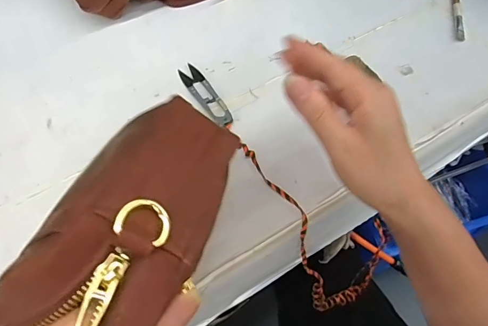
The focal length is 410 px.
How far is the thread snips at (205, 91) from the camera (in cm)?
44.4
